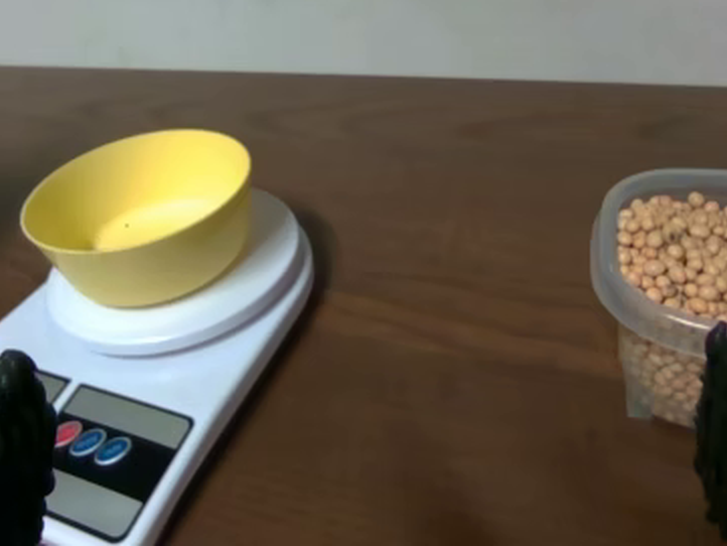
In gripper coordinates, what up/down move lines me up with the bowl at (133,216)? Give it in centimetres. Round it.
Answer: The TCP, moving up or down in the end effector's frame to center on the bowl at (133,216), needs to go 11 cm down.
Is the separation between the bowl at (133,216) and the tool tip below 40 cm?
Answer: Yes.
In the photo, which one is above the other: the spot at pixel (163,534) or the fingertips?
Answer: In the photo, the fingertips are above the spot at pixel (163,534).
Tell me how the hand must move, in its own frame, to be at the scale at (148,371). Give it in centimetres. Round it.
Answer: Move the gripper 10 cm to the left, 14 cm down and 17 cm forward.
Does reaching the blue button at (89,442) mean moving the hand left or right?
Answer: Left, judging by the image.
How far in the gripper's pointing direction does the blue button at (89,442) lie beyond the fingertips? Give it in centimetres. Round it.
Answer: 13 cm in the pointing direction.
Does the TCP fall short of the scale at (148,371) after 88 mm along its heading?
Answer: Yes.
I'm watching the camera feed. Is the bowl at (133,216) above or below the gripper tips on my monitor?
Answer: In the 2D image, the bowl at (133,216) is above the gripper tips.
